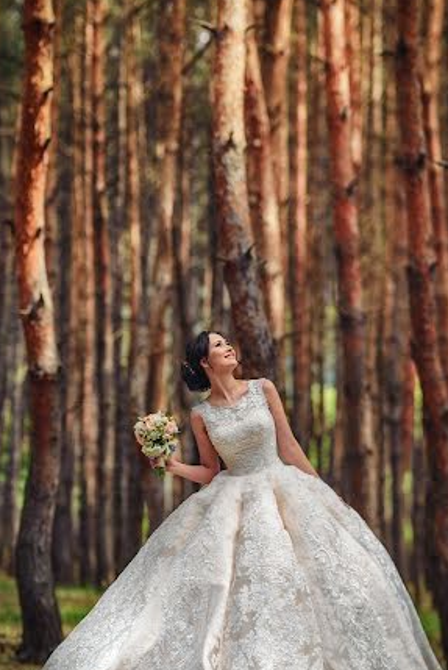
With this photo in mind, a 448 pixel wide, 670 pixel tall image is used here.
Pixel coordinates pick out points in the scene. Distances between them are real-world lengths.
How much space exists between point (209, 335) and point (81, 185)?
12.4m

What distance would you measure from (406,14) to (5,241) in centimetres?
1301

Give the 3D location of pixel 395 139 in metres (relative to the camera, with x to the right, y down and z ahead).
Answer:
(2.30, -2.61, 20.21)

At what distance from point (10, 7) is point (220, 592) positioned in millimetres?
18964

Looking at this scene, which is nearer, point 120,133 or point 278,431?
point 278,431

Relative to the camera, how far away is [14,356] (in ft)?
89.3

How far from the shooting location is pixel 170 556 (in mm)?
7125

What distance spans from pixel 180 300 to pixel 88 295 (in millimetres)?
2516

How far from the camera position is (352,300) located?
13136 millimetres

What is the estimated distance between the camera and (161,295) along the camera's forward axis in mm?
15461

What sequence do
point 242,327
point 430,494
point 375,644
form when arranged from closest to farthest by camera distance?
point 375,644 < point 242,327 < point 430,494

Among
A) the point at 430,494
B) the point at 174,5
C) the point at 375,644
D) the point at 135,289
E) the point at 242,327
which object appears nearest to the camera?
the point at 375,644

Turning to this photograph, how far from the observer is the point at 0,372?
25.1 m

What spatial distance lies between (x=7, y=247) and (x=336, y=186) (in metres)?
12.4

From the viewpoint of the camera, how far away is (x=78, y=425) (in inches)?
878

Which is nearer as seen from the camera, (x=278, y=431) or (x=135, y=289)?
(x=278, y=431)

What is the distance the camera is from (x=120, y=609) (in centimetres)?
701

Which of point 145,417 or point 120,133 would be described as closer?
point 145,417

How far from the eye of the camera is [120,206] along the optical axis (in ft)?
92.5

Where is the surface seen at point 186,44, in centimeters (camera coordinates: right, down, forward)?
(-58, -452, 2354)

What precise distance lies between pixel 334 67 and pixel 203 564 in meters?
6.98

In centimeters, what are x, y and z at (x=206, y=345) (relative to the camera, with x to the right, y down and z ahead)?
(-8, 5, 743)

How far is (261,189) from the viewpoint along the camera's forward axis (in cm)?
1324
